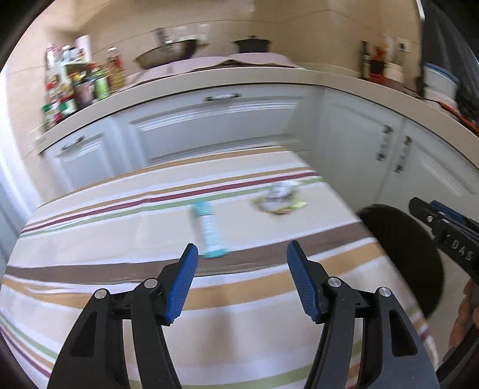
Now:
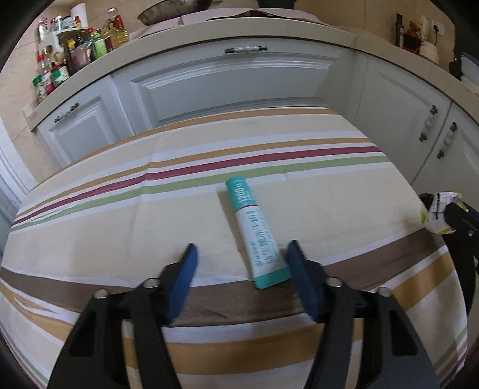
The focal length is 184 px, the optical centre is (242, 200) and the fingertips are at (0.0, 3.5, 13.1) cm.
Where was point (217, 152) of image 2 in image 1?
[201, 183]
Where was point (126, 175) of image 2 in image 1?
[129, 200]
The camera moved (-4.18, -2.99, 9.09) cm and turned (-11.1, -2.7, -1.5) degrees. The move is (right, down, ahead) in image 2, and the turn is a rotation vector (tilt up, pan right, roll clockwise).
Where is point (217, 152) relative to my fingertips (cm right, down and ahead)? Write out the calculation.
Match in image 1: (201, 183)
Lens distortion: small
Corrected for the turn = (201, 183) rotated by (11.1, 2.7, 1.5) degrees = (210, 145)
Parallax in x = 210 - 217 = -7 px, too small to triangulate
Depth ≈ 19.8 cm
Right of the camera ≈ -2.7 cm
Down from the camera ≈ -5.4 cm
Offset = (right, down, depth) - fingertips = (-2.7, -5.4, 19.8) - (0.0, 3.5, 13.1) = (-2.7, -8.9, 6.7) cm
Is that point where the fingertips would close? no
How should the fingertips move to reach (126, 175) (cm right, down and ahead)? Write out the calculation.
Match in image 1: (129, 200)
Lens distortion: too large to triangulate
Depth ≈ 19.0 cm
Right of the camera ≈ -14.0 cm
Down from the camera ≈ -3.1 cm
Offset = (right, down, depth) - fingertips = (-14.0, -3.1, 19.0) - (0.0, 3.5, 13.1) = (-14.0, -6.6, 5.9) cm
Is that point where the fingertips would close? no
